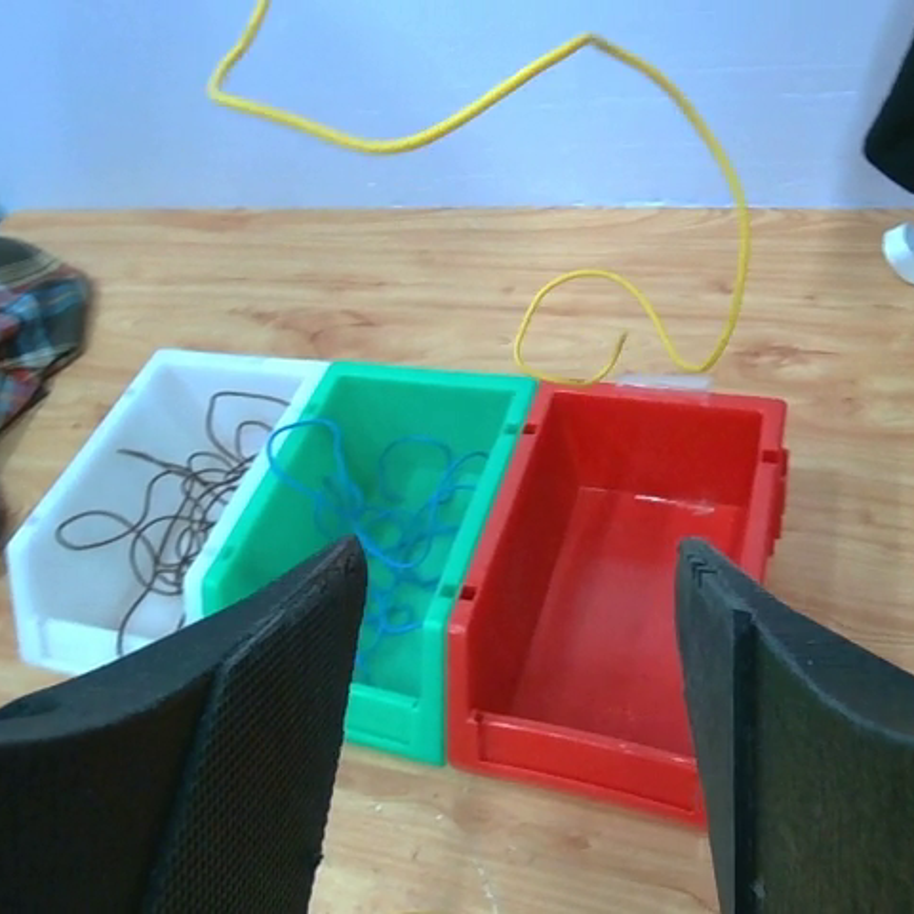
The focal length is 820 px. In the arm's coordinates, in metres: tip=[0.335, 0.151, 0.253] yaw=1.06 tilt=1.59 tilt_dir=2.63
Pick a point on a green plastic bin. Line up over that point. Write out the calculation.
Green plastic bin: pixel (385, 404)
Where the gripper would land: (645, 892)
Gap right in the picture ≈ -0.117 m
Gap up in the picture ≈ 0.228 m
Picture right, in the arm's axes = (cos(yaw), sin(yaw)) = (cos(1.06), sin(1.06)) = (0.489, 0.872)
Picture up, in the arm's axes = (-sin(yaw), cos(yaw)) = (-0.872, 0.489)
Move = gap right × picture right + gap up × picture up = -0.117 × (0.489, 0.872) + 0.228 × (-0.872, 0.489) = (-0.256, 0.009) m
Goal = tip + move = (0.335, 0.151) + (-0.256, 0.009) = (0.079, 0.160) m
Distance to move = √((-0.256)² + 0.009²) = 0.256 m
Lined up before the move (within 0.02 m)? 0.256 ≥ 0.02, so no
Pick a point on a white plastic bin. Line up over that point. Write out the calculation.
White plastic bin: pixel (77, 585)
Where the gripper would land: (645, 892)
Gap right in the picture ≈ -0.288 m
Gap up in the picture ≈ 0.150 m
Picture right, in the arm's axes = (cos(yaw), sin(yaw)) = (cos(1.06), sin(1.06)) = (0.489, 0.872)
Picture up, in the arm's axes = (-sin(yaw), cos(yaw)) = (-0.872, 0.489)
Move = gap right × picture right + gap up × picture up = -0.288 × (0.489, 0.872) + 0.150 × (-0.872, 0.489) = (-0.272, -0.178) m
Goal = tip + move = (0.335, 0.151) + (-0.272, -0.178) = (0.063, -0.027) m
Distance to move = √((-0.272)² + (-0.178)²) = 0.325 m
Lined up before the move (within 0.02 m)? 0.325 ≥ 0.02, so no
